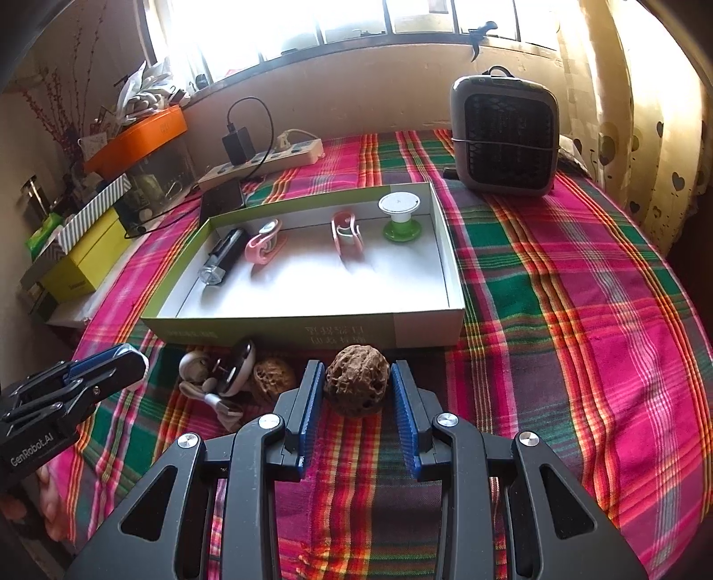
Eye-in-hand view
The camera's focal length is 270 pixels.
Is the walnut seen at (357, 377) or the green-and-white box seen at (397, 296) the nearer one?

The walnut.

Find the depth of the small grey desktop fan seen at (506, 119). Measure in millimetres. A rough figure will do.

192 mm.

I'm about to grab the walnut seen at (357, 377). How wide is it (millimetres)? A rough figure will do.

25 mm.

